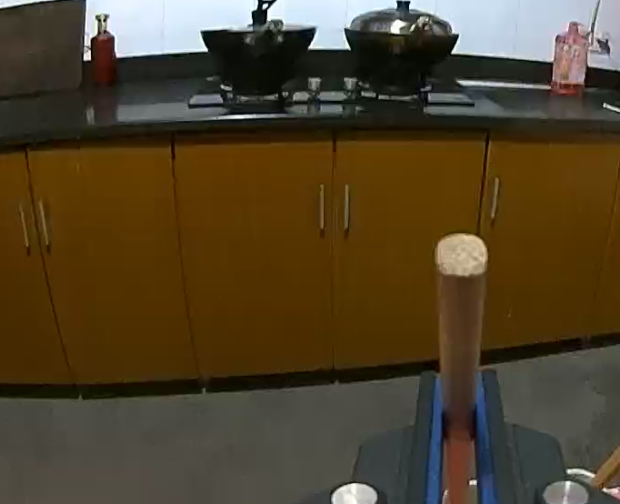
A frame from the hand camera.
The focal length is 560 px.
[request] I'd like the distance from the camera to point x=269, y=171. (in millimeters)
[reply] The depth is 1290 millimeters.
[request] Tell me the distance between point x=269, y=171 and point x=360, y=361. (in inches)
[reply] Estimated: 23.4 inches.
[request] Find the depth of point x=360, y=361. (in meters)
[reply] 1.536 meters from the camera.
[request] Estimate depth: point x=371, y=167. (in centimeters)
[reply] Around 130.6 centimeters.
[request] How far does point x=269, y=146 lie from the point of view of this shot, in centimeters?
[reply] It's 126.8 centimeters away.
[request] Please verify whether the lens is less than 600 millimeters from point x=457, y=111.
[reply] no
